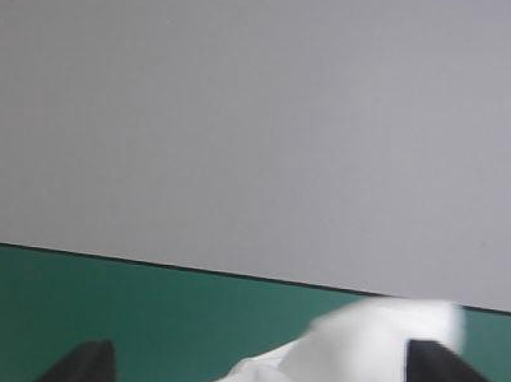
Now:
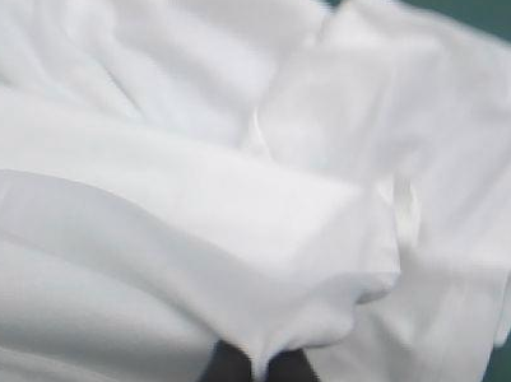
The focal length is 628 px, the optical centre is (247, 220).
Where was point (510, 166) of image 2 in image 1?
out of view
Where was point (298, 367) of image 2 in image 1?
on the gripper
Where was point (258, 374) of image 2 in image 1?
on the gripper
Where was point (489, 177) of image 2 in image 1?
out of view
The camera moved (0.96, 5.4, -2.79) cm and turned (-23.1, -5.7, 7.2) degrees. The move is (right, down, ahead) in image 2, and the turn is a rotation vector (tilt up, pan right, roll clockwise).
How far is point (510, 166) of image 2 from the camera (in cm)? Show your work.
Same point in image 1: out of view, so can't triangulate
Depth by eye ≈ 27.0 cm
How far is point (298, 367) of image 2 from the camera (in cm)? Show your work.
Same point in image 1: it moves with the camera, so can't triangulate
Depth by eye ≈ 10.4 cm
